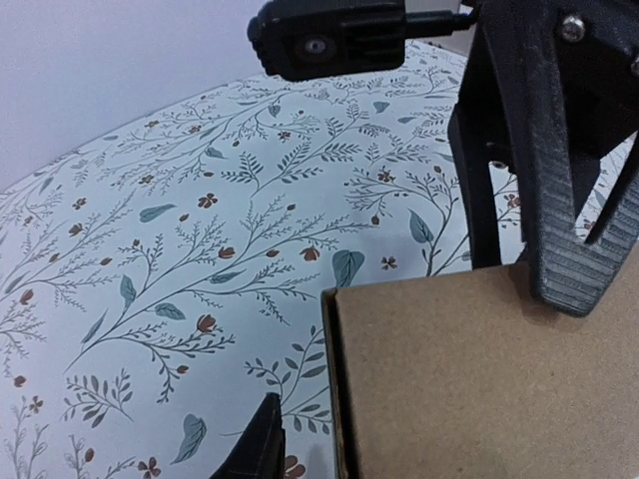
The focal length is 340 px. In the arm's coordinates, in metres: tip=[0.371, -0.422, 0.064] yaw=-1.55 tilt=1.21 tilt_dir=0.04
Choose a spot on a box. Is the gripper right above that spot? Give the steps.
Box: pixel (462, 379)
Spot straight below the gripper: (324, 442)
Offset right in the picture ≈ 0.029 m
Offset up in the picture ≈ -0.009 m (as if seen from straight overhead; perspective puts the point's pixel above the landing spot)
Picture right, in the arm's axes = (cos(yaw), sin(yaw)) = (cos(-1.55), sin(-1.55)) = (0.021, -1.000)
Picture up, in the arm's axes = (-sin(yaw), cos(yaw)) = (1.000, 0.021)
Move = offset right × picture right + offset up × picture up = 0.029 × (0.021, -1.000) + (-0.009) × (1.000, 0.021) = (-0.008, -0.029) m
New position = tip + move = (0.371, -0.422) + (-0.008, -0.029) = (0.363, -0.451) m
Length of the move = √((-0.008)² + (-0.029)²) = 0.030 m
Lined up (within 0.02 m)? 0.030 ≥ 0.02, so no
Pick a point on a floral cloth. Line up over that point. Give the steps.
Floral cloth: pixel (172, 251)
Spot straight below the gripper: (324, 442)
Offset right in the picture ≈ -0.105 m
Offset up in the picture ≈ 0.119 m
Picture right, in the arm's axes = (cos(yaw), sin(yaw)) = (cos(-1.55), sin(-1.55)) = (0.021, -1.000)
Picture up, in the arm's axes = (-sin(yaw), cos(yaw)) = (1.000, 0.021)
Move = offset right × picture right + offset up × picture up = -0.105 × (0.021, -1.000) + 0.119 × (1.000, 0.021) = (0.117, 0.107) m
New position = tip + move = (0.371, -0.422) + (0.117, 0.107) = (0.488, -0.315) m
Length of the move = √(0.117² + 0.107²) = 0.159 m
Lined up before the move (within 0.02 m)? 0.159 ≥ 0.02, so no
